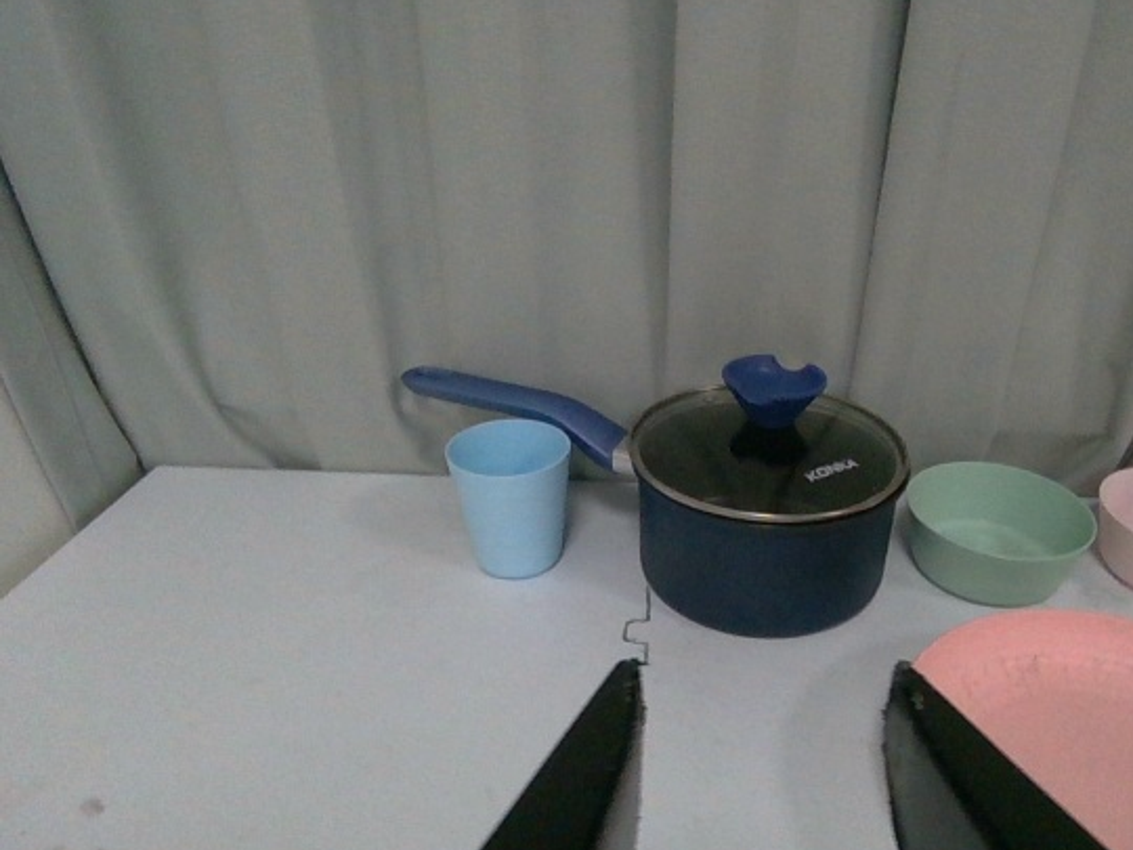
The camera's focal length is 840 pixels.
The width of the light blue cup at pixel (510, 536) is 64 mm.
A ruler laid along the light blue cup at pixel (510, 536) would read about 103 mm.
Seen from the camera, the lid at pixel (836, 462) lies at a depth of 483 mm.
